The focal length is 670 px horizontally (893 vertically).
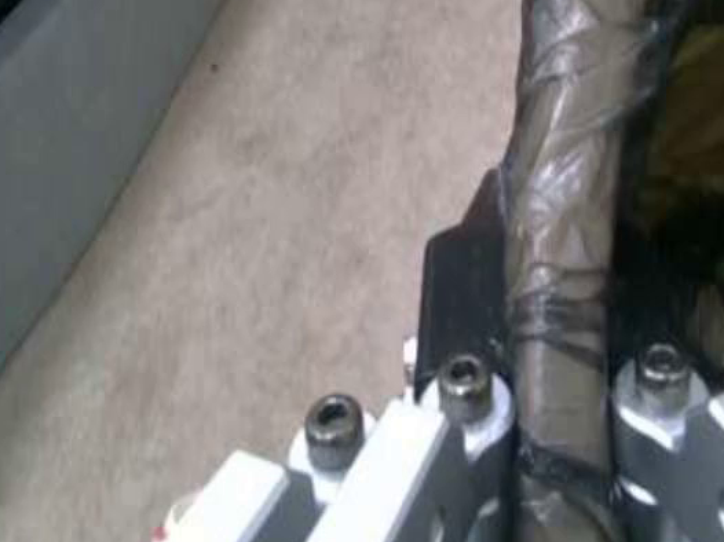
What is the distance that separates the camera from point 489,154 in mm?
742

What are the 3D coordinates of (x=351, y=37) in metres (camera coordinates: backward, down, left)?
(-0.945, -0.241, 0.011)

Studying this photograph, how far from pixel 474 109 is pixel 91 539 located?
497mm

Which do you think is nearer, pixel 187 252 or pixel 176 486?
pixel 176 486

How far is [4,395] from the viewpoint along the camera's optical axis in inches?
28.15

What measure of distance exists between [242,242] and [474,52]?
1.118ft

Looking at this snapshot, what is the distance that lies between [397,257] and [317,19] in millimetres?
412

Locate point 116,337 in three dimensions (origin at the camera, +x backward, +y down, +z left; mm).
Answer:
(-723, 47, 235)

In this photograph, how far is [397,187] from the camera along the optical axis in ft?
2.458

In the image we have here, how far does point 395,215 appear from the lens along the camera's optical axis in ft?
2.385

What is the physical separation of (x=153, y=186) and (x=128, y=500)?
1.076 feet

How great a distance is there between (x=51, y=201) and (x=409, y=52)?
431mm

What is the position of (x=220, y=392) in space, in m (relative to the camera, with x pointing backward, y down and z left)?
(-0.650, 0.081, 0.121)

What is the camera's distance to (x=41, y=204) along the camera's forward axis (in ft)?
2.482

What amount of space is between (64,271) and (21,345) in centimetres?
7.2

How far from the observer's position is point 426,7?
3.109 feet

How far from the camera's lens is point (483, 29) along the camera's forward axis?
2.913 ft

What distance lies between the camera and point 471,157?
747mm

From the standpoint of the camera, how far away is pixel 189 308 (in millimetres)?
721

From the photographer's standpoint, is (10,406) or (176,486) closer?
(176,486)
